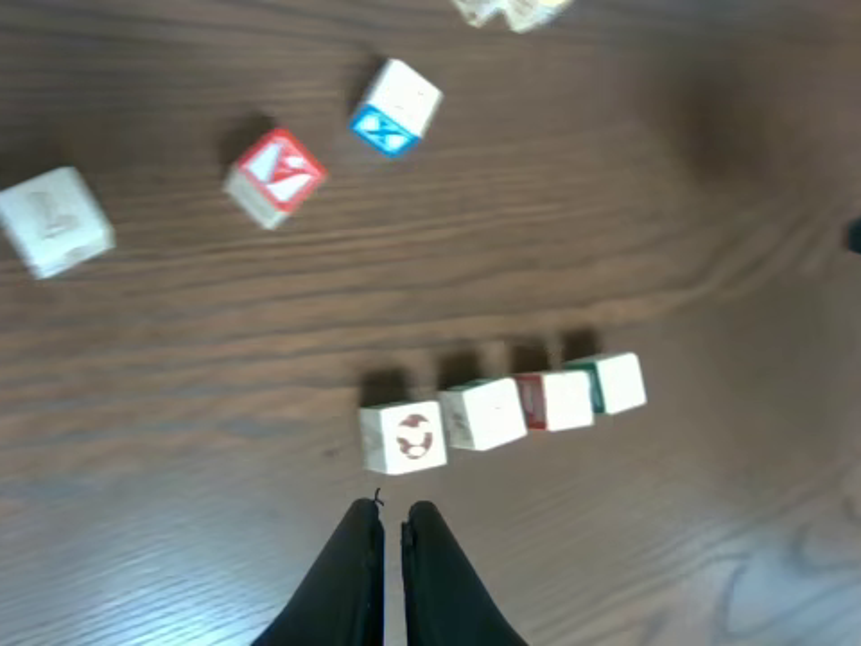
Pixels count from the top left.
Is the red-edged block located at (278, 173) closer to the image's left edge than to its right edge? yes
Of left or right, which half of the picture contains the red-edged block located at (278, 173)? left
